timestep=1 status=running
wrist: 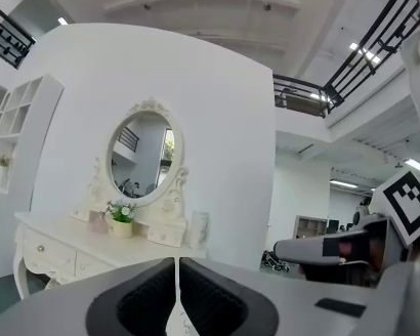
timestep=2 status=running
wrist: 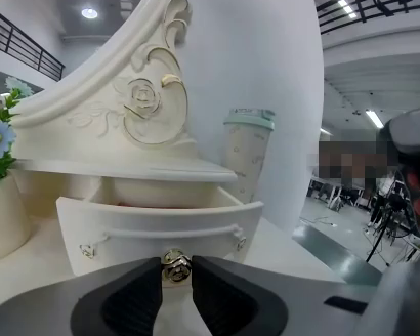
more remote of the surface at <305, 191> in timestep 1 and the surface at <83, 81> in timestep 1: the surface at <305, 191> in timestep 1
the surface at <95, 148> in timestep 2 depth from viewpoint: 22.0 cm
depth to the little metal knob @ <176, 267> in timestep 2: 9.1 cm
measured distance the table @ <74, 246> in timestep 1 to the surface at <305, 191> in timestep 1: 420.7 cm
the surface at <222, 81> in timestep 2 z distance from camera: 33.2 cm
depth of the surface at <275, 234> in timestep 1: 328.3 cm
